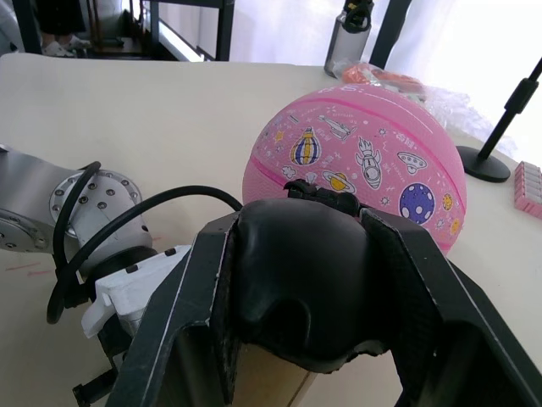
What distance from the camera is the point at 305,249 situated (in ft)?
0.229

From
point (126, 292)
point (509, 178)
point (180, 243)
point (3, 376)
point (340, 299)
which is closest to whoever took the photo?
point (340, 299)

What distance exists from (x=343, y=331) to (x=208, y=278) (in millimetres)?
28

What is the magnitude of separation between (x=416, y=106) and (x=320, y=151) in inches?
3.27

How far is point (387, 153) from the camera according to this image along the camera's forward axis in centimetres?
21.2

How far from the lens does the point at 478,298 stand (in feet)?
0.199

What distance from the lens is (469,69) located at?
794 millimetres

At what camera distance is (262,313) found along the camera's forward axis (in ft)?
0.209

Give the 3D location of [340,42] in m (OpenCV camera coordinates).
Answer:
(0.160, -0.370, 0.778)

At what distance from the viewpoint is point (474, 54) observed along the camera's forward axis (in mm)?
781

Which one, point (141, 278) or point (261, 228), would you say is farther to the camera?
point (141, 278)

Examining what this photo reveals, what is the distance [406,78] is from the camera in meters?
0.711

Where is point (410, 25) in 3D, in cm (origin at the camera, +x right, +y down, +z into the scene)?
(37.9, -48.2, 90.7)

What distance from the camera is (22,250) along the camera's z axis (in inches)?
8.31

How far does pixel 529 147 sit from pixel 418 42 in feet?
1.302

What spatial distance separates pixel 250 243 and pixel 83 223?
0.576 ft

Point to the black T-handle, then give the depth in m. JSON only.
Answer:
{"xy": [301, 279], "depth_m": 0.066}

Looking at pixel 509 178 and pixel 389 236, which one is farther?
pixel 509 178
